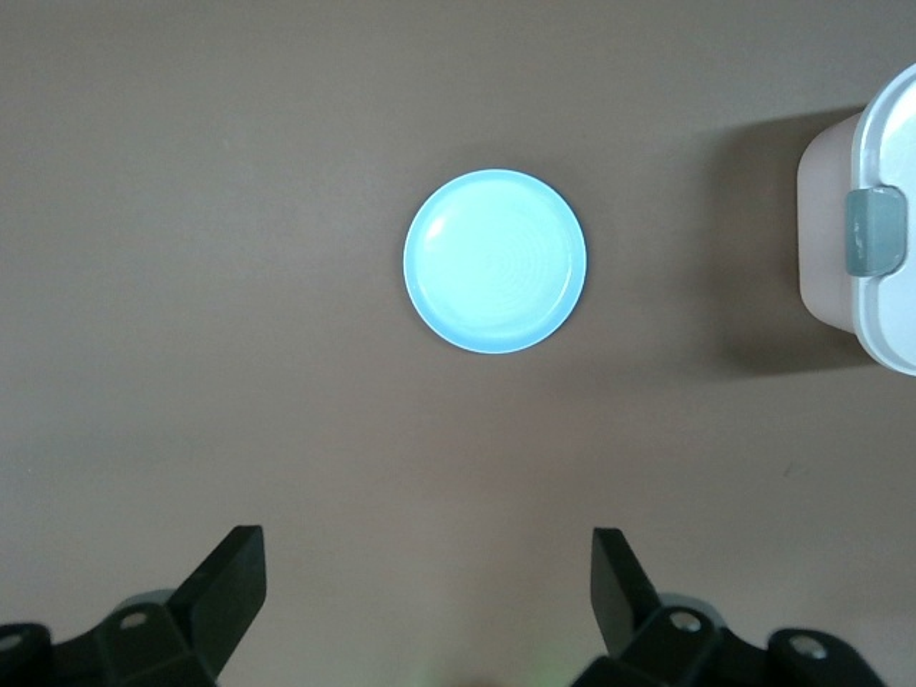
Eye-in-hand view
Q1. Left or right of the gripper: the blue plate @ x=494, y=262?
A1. right

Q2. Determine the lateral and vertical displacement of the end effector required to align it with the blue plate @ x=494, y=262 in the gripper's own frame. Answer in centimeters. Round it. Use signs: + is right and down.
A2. (4, -12)

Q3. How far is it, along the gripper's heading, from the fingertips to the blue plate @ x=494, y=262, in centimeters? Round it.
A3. 42

